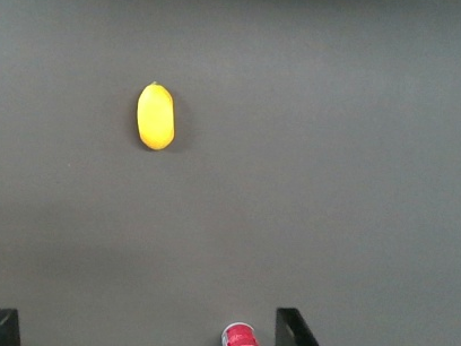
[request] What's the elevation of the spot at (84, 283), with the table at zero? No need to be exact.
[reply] 0 inches
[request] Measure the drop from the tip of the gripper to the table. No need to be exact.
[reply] 18 inches
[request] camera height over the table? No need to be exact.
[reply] 24 inches
